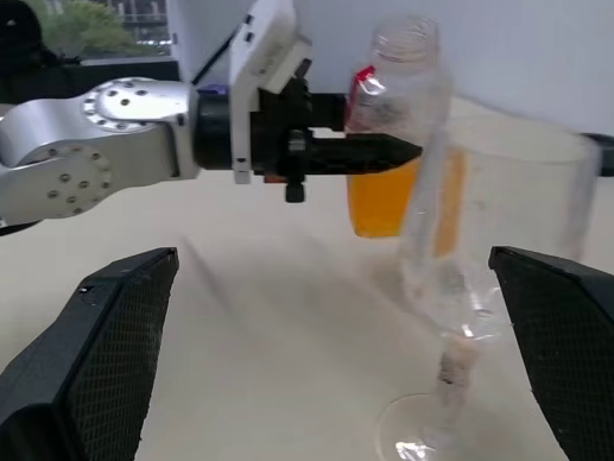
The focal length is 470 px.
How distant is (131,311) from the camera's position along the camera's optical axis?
0.245 ft

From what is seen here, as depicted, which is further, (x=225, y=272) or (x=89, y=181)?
(x=225, y=272)

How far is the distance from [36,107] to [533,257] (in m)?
0.27

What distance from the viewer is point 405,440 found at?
0.859 feet

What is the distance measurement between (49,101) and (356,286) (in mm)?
252

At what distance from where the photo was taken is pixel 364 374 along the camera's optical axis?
0.30 metres

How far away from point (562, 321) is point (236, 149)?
0.23m

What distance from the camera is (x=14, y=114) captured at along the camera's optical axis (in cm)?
25.6

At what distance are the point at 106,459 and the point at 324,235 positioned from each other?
14.92 inches

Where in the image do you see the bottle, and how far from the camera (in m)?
[399,111], 0.287 m

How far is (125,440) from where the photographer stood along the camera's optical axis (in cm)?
7.2

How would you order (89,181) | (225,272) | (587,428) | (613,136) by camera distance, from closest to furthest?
(587,428)
(89,181)
(225,272)
(613,136)

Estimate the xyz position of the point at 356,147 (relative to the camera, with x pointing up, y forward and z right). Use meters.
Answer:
(0.052, 0.295, 0.031)

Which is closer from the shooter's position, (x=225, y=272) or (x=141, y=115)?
(x=141, y=115)

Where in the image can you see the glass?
(473, 278)

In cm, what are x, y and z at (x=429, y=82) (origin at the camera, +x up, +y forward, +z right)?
(8.9, 28.2, 7.3)

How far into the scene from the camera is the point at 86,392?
0.198ft

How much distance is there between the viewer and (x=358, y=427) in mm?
269

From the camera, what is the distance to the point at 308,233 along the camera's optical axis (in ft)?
1.46
